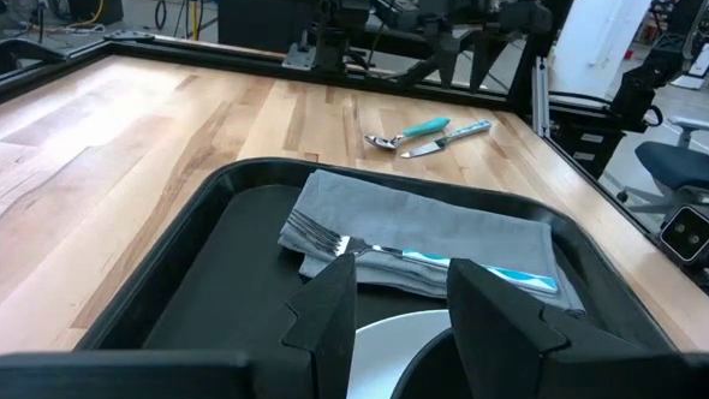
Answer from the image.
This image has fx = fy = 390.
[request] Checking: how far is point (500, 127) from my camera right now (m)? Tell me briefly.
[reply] From the lens, point (500, 127) is about 0.656 m away.
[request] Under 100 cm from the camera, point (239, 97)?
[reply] Yes
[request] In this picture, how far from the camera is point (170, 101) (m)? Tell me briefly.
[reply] Along the camera's viewing axis, point (170, 101) is 0.531 m out.
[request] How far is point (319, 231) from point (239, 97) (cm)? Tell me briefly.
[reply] The segment joining point (319, 231) and point (239, 97) has a length of 34.3 cm.
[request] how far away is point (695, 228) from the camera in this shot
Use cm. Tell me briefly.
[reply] In camera coordinates, point (695, 228) has a depth of 36.6 cm.
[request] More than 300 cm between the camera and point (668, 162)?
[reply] No
